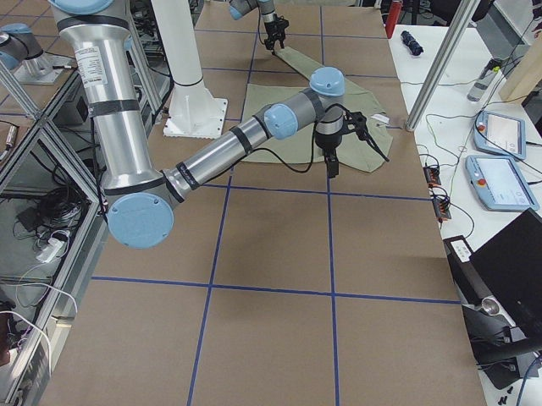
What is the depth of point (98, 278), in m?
1.033
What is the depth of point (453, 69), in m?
1.899
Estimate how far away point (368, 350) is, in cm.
91.1
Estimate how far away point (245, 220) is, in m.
1.161
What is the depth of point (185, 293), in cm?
100.7
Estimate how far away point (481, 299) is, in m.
1.051
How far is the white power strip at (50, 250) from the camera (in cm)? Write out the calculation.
True span ≈ 16.8 cm
Edge pixels: (41, 262), (58, 239)
Span in the image = sqrt((58 - 41)^2 + (262 - 239)^2) = 29 px
Focal length ≈ 310 px
Depth = focal length * true span / span in the image = 310 * 16.8 / 29 = 179.6 cm
